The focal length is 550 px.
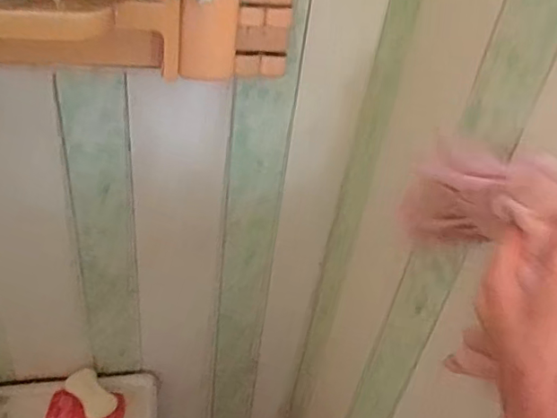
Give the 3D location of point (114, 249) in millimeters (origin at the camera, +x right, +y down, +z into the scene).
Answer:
(-233, 58, 768)

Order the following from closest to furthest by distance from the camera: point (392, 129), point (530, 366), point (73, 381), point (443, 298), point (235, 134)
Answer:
point (530, 366), point (443, 298), point (392, 129), point (235, 134), point (73, 381)

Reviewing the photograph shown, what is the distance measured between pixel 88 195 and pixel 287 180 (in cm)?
26.5

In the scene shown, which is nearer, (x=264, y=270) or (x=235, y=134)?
(x=235, y=134)

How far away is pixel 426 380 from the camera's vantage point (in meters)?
0.569

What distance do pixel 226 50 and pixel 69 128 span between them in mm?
222

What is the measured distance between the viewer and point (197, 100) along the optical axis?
64.7 centimetres

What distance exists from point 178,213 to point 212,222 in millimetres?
52

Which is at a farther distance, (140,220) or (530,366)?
(140,220)

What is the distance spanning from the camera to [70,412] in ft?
2.823

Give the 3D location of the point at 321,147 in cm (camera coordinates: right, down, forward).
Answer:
(5.6, -8.1, 73.3)

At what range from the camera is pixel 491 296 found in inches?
14.51

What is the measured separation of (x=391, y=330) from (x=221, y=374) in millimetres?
459

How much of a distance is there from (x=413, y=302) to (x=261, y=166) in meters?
0.274

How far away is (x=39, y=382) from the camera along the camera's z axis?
0.953 meters

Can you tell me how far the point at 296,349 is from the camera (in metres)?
0.977

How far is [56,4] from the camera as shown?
1.576 feet

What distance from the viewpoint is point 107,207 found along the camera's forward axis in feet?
2.375

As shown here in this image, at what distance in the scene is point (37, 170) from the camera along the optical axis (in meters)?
0.819

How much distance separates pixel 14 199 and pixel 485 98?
651 millimetres

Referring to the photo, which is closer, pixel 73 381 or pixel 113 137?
pixel 113 137

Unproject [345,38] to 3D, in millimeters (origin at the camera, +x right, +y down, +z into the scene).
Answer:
(77, -197, 641)

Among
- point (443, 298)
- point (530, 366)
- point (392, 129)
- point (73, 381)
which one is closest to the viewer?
point (530, 366)
